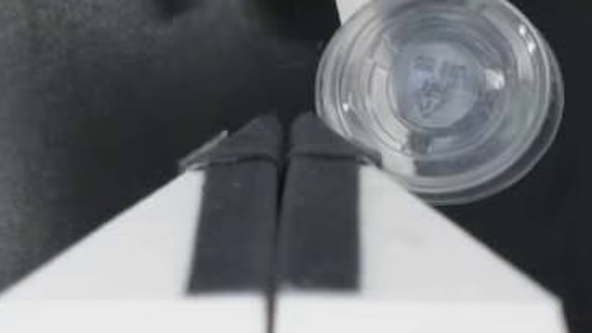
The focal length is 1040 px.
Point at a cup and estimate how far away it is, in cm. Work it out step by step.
Location: (441, 87)
Edge pixels: (354, 15), (540, 159)
Size in the image = √((540 − 354)² + (159 − 15)²) = 235 px
Physical size ≈ 5.0 cm
Distance from the camera = focal length × physical size ÷ size in the image = 1040 × 5.0 ÷ 235 = 22.1 cm
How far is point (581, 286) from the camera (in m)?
0.217
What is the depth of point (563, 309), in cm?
21.7
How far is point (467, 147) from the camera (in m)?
0.211
